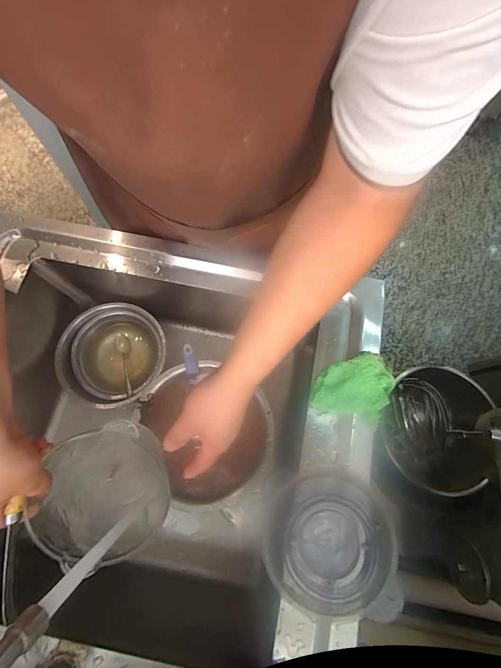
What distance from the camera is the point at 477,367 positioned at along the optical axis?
1289 mm

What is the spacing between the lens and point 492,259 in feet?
4.79

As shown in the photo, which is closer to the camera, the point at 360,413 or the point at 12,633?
the point at 12,633

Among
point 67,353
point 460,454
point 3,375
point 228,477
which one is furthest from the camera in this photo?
point 460,454

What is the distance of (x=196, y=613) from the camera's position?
0.56 meters

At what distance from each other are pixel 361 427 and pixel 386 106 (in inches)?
15.85

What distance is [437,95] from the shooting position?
0.19 metres

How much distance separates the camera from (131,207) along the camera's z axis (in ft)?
1.74

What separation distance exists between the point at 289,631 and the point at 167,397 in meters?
0.41

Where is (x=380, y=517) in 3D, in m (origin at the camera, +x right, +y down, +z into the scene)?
(0.175, 0.247, 0.424)

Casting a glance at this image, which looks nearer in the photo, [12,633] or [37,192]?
[12,633]

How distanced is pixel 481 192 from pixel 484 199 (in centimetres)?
5.0

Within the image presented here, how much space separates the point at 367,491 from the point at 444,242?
144.8 centimetres

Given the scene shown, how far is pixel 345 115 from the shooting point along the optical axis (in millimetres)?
222

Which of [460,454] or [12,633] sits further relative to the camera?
[460,454]

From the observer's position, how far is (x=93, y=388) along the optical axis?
664 mm

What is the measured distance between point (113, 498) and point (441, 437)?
1015mm

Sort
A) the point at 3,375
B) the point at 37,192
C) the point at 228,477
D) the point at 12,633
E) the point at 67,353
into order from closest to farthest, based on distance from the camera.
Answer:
1. the point at 12,633
2. the point at 3,375
3. the point at 228,477
4. the point at 67,353
5. the point at 37,192

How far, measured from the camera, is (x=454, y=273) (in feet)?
4.71

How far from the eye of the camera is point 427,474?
3.794ft

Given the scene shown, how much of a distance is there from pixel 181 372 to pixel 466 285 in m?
1.39

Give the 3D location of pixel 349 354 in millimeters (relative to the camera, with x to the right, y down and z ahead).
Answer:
(158, 33, 505)

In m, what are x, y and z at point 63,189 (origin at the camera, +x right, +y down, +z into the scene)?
(-0.903, -0.695, 1.517)
